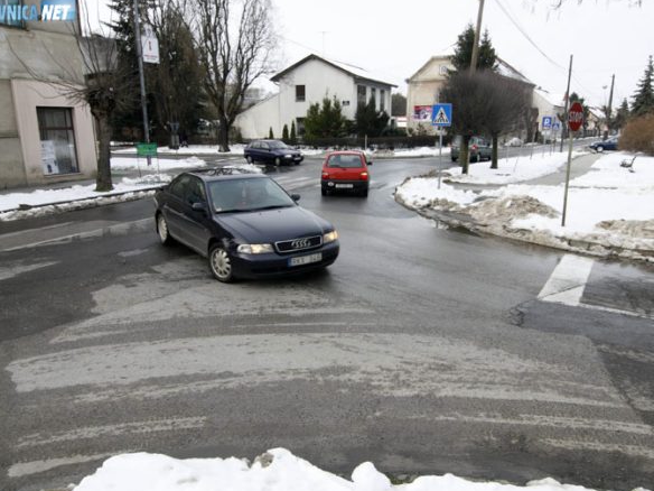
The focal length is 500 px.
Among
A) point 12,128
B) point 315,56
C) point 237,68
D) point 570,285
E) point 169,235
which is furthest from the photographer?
point 315,56

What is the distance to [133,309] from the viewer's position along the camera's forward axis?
6.40 m

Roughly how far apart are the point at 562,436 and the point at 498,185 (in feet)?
58.3

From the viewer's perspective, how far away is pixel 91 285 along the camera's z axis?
7.44 metres

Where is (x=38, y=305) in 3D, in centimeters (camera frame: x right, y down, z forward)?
(-377, 79, 661)

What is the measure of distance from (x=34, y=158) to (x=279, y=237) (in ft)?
52.8

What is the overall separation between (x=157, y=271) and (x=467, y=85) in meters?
20.0

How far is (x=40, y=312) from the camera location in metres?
6.37

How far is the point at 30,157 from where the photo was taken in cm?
1887

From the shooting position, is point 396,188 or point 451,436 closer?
point 451,436

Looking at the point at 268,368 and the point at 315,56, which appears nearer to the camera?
the point at 268,368

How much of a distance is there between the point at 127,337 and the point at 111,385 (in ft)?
3.48

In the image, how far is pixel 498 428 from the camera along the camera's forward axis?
392cm

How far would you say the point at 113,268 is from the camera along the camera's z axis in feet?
27.4

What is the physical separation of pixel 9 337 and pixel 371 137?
147ft

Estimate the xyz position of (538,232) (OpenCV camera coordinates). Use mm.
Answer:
(4656, -283, 10926)

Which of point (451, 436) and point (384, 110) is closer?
point (451, 436)

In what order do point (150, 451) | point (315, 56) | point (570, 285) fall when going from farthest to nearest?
point (315, 56)
point (570, 285)
point (150, 451)

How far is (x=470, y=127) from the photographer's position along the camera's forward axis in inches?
950

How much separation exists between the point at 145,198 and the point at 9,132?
5626mm

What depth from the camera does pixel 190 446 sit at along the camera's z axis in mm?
3672

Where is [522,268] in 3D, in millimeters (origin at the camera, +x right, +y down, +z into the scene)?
(3417, 402, 8665)

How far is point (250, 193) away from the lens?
329 inches
